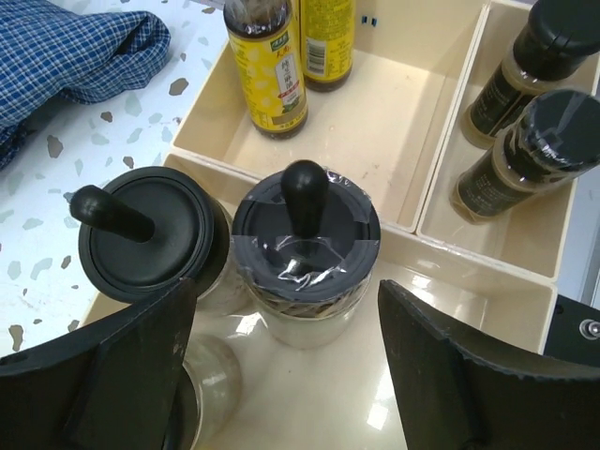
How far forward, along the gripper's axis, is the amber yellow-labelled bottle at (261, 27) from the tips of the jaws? around 12.4 cm
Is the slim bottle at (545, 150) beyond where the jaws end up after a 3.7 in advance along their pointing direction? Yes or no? no
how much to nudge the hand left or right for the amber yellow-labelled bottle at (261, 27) left by 1.4 cm
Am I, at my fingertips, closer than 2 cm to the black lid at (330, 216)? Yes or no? no
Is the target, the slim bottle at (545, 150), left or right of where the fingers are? right
